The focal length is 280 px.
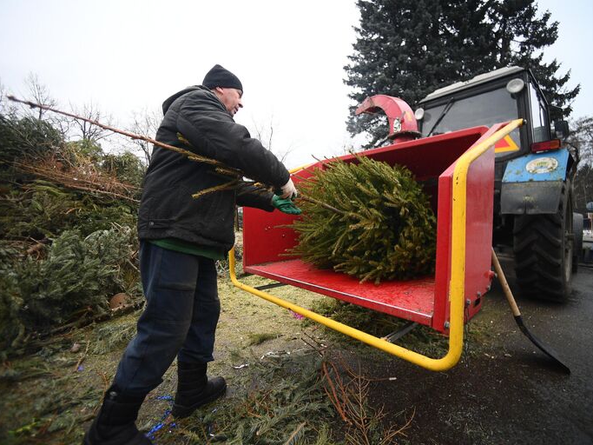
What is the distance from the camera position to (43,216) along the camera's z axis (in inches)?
69.4

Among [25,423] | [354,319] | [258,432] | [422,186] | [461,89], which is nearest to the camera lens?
[25,423]

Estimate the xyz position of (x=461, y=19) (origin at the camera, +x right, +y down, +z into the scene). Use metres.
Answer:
(6.51, -8.05, 11.44)

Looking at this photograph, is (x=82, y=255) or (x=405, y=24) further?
(x=405, y=24)

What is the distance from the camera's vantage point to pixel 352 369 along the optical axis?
2079mm

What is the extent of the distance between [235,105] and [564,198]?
11.1 ft

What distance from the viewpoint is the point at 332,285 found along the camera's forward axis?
186cm

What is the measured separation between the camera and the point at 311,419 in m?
1.57

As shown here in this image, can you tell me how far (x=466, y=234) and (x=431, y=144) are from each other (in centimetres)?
104

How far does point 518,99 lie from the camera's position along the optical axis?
3639mm

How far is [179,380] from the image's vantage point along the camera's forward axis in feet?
5.46

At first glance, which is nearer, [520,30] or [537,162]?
[537,162]

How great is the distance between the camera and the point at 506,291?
211cm

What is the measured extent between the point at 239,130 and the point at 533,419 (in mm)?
2201

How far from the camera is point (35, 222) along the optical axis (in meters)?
1.45

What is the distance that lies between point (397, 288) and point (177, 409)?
1.51m

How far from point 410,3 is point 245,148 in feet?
44.5

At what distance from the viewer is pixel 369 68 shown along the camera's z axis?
1161 cm

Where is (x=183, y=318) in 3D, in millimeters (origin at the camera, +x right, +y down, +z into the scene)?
(-581, 491, 1418)

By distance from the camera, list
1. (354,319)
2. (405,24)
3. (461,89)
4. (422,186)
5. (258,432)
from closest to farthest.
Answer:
1. (258,432)
2. (422,186)
3. (354,319)
4. (461,89)
5. (405,24)

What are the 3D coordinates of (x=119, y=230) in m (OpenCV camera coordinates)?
(-2.43, 0.11, 3.76)

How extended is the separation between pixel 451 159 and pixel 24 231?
106 inches

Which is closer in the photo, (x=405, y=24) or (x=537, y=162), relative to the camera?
(x=537, y=162)
